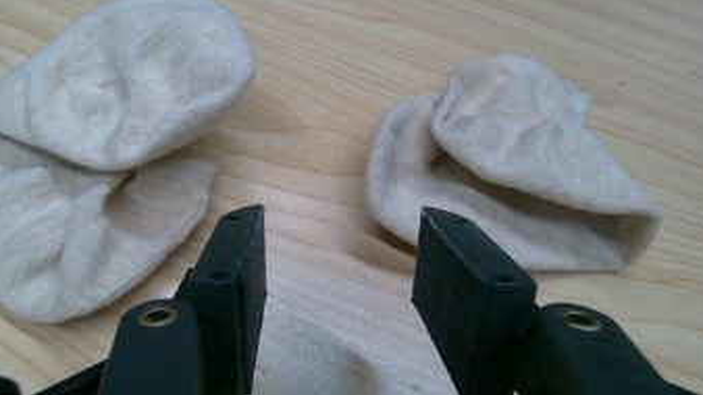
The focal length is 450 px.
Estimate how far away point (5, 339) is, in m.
0.114
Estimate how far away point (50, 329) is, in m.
0.118
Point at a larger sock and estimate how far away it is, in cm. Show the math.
Pixel: (88, 136)
Endpoints: (36, 54), (177, 244)
Size in pixels = sqrt((177 - 36)**2 + (244 - 54)**2) = 237 px
True size ~ 7.5 cm
Depth = focal length * true size / size in pixels = 450 * 7.5 / 237 = 14.2 cm
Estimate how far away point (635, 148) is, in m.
0.195
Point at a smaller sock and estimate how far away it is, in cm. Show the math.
Pixel: (514, 167)
Endpoints: (380, 131), (640, 187)
Size in pixels = sqrt((640 - 380)**2 + (187 - 131)**2) = 266 px
True size ~ 8.1 cm
Depth = focal length * true size / size in pixels = 450 * 8.1 / 266 = 13.7 cm
